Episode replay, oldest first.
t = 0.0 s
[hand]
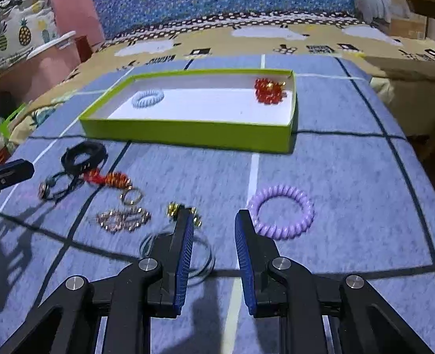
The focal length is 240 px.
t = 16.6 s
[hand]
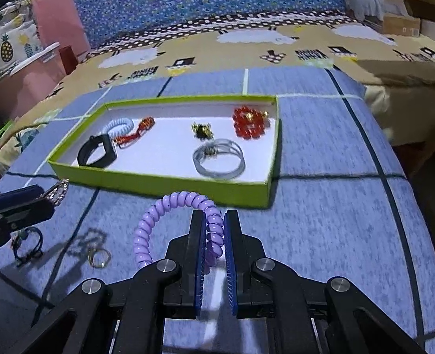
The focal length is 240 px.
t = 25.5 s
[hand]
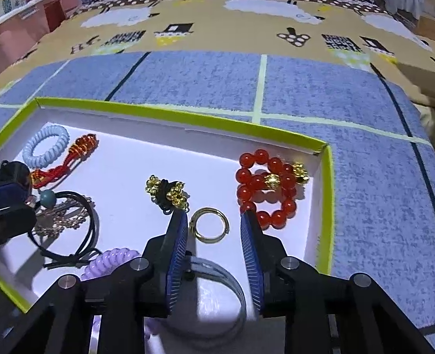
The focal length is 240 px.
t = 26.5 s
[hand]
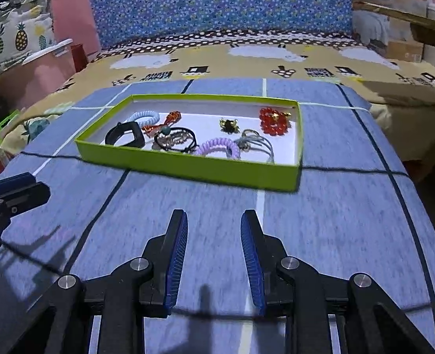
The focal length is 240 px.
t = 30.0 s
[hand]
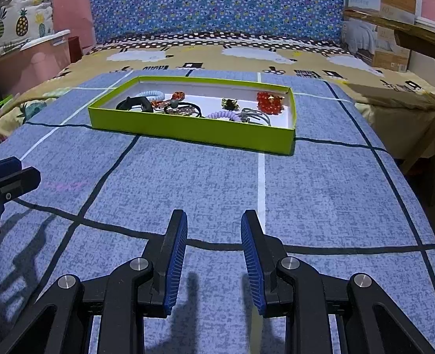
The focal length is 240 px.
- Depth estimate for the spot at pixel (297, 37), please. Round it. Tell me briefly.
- 1.31 m or so.
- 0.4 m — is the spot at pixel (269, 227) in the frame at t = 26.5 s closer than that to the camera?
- Yes.
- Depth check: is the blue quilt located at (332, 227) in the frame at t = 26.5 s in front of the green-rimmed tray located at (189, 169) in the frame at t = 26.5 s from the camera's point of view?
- Yes.
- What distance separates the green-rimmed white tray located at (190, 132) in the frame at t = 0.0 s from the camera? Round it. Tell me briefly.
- 0.25 m or so.
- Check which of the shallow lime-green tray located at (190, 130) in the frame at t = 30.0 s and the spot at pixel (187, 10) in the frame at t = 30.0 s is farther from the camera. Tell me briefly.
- the spot at pixel (187, 10) in the frame at t = 30.0 s
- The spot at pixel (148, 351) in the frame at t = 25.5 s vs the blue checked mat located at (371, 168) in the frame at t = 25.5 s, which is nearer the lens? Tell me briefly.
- That's the spot at pixel (148, 351) in the frame at t = 25.5 s.
